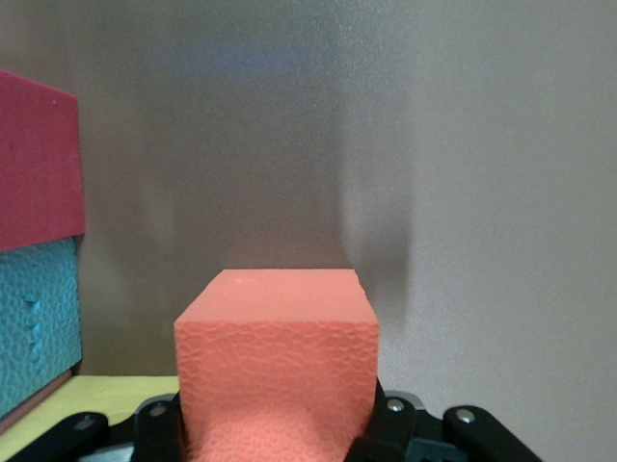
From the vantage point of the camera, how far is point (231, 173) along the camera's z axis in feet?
0.54

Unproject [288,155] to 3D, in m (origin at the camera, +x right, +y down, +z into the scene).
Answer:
(-0.010, -0.033, 0.162)

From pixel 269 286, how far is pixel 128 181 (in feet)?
0.27

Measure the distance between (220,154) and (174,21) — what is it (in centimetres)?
5.8

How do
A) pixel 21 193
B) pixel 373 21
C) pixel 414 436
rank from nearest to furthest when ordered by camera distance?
pixel 414 436, pixel 21 193, pixel 373 21

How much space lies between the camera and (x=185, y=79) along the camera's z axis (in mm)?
159

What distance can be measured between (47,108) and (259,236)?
9.6 cm

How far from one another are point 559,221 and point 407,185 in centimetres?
7.0

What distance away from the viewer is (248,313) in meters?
0.11

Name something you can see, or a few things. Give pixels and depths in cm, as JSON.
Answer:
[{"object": "orange foam cube", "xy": [274, 337], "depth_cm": 10.4}]

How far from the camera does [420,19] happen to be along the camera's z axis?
6.09 inches

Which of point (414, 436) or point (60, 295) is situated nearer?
point (414, 436)

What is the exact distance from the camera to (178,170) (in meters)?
0.16

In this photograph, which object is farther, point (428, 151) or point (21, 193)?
point (428, 151)

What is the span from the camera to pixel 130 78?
15.9cm

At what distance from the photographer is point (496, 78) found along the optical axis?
157 millimetres

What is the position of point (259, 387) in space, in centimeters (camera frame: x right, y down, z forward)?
(-1.5, 4.4, 10.6)

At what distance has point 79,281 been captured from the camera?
16.9 cm
